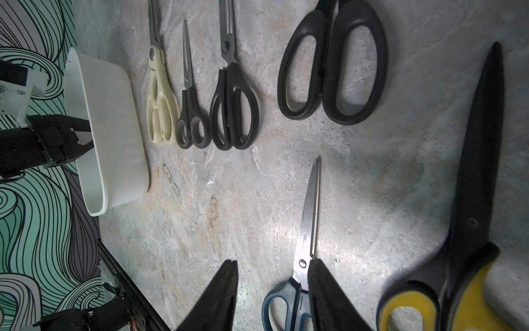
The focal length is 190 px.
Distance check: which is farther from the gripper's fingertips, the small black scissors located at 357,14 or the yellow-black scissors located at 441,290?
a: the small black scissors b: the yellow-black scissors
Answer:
a: the small black scissors
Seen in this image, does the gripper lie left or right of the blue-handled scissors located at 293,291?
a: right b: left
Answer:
b: left
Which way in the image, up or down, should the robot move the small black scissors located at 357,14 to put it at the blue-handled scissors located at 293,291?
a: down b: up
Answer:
a: down
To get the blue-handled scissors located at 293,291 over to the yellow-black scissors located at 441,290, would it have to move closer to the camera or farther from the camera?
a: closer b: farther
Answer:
a: closer
